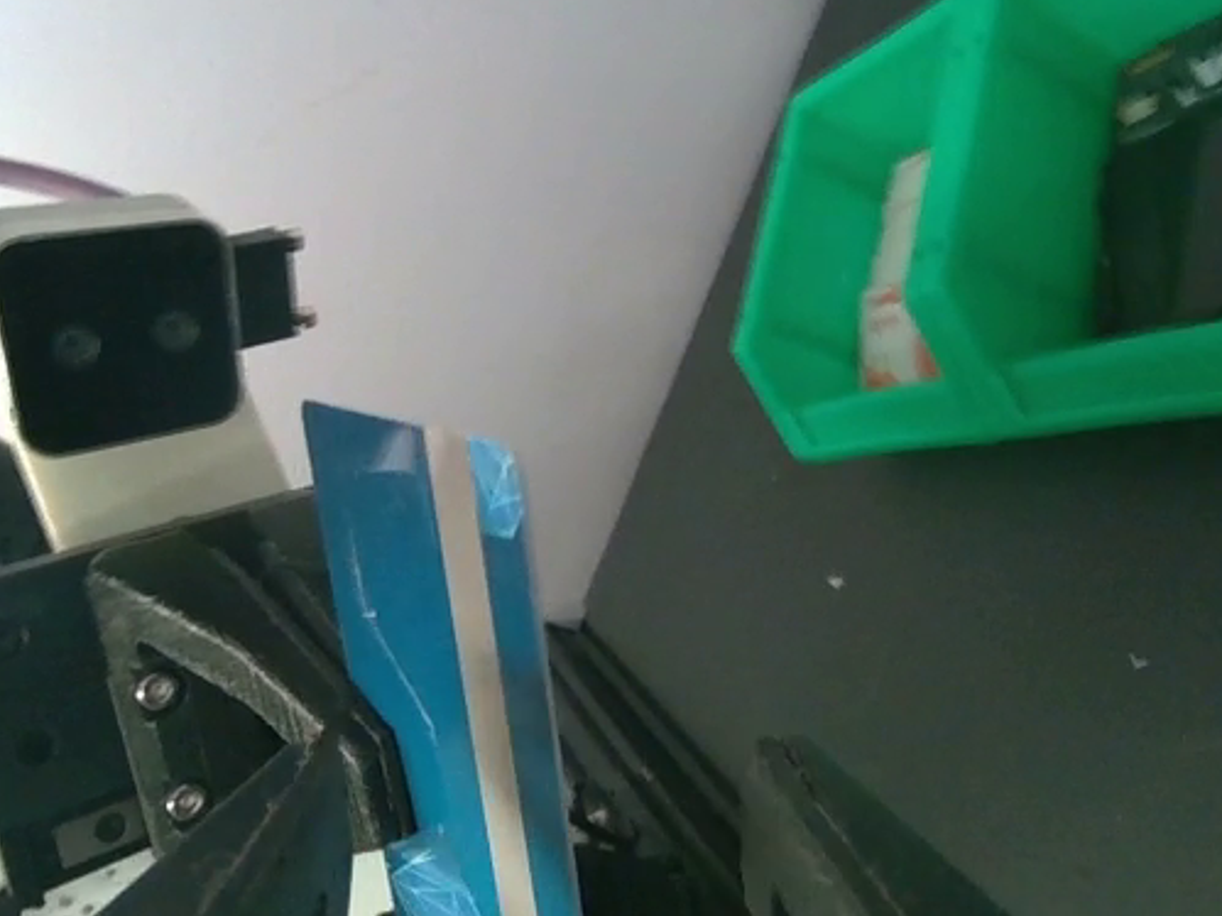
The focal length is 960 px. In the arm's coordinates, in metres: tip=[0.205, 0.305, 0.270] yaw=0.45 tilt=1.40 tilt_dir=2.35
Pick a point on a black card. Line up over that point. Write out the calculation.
Black card: at (1171, 128)
Going straight down, the gripper lands at: (546, 787)
Gap right in the picture ≈ 0.034 m
Gap up in the picture ≈ 0.293 m
Picture right, in the arm's axes = (cos(yaw), sin(yaw)) = (cos(0.45), sin(0.45)) = (0.900, 0.435)
Picture up, in the arm's axes = (-sin(yaw), cos(yaw)) = (-0.435, 0.900)
Move = gap right * picture right + gap up * picture up = 0.034 * (0.900, 0.435) + 0.293 * (-0.435, 0.900) = (-0.097, 0.278) m
Goal = tip + move = (0.205, 0.305) + (-0.097, 0.278) = (0.108, 0.583) m
Length of the move = sqrt((-0.097)^2 + 0.278^2) = 0.294 m
Lined up before the move (within 0.02 m)? 0.294 >= 0.02, so no
